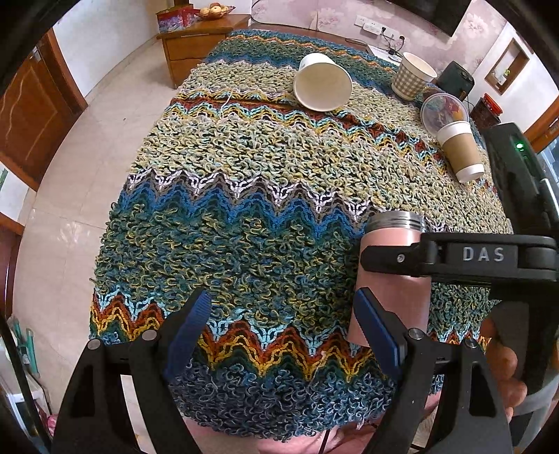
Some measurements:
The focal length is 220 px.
**How much extra distance from the camera does the spot at pixel (454, 190) have compared with the spot at pixel (336, 290)?**
approx. 5.9 centimeters

**How much extra distance from the camera does the spot at pixel (275, 51) have compared with the spot at pixel (346, 331)?**
approx. 12.9 centimeters

**How much extra distance from the camera does the spot at pixel (123, 178) have compared with the spot at pixel (292, 155)?**
approx. 66.3 centimeters

